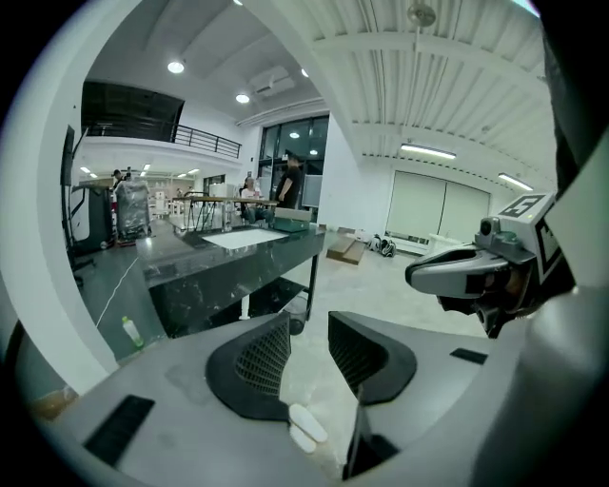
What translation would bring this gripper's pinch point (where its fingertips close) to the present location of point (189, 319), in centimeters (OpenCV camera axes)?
(-30.5, 14.2, 16.7)

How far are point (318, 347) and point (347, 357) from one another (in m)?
1.15

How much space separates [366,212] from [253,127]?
241.02 inches

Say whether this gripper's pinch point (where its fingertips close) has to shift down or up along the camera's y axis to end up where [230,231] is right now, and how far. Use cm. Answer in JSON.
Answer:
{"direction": "up", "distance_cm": 11.7}

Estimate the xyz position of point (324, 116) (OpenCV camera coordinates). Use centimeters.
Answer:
(62.4, -476.2, 438.9)

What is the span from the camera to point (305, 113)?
420.3cm

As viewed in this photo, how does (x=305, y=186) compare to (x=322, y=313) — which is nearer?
(x=322, y=313)

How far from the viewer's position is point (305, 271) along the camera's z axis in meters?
2.16

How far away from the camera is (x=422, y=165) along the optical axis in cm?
333.8

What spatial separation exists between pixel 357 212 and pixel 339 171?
4.807ft

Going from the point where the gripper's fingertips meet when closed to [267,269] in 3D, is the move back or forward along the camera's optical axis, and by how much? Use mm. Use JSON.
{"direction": "forward", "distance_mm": 432}

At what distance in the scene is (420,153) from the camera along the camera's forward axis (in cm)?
284.7

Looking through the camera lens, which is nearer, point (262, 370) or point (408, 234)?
point (262, 370)

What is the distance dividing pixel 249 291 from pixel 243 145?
751.2cm

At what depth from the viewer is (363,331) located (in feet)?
0.22

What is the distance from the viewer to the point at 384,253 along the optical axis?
11.899ft

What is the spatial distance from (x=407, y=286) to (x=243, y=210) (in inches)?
134.43

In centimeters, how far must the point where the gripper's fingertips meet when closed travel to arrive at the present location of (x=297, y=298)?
116.7

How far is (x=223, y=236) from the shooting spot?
670mm

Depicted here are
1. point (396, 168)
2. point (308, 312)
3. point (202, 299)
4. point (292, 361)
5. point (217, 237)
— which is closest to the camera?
point (202, 299)

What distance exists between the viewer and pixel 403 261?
3414 millimetres

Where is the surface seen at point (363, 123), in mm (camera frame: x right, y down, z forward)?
(1132, -2394, 2284)

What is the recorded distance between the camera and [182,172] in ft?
12.85

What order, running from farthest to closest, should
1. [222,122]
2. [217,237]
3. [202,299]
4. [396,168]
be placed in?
[222,122] > [396,168] > [217,237] > [202,299]

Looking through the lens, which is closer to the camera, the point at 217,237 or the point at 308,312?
the point at 217,237

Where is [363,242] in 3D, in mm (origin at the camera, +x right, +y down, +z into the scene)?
(1812, -3, 4432)

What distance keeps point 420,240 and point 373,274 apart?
3.01 metres
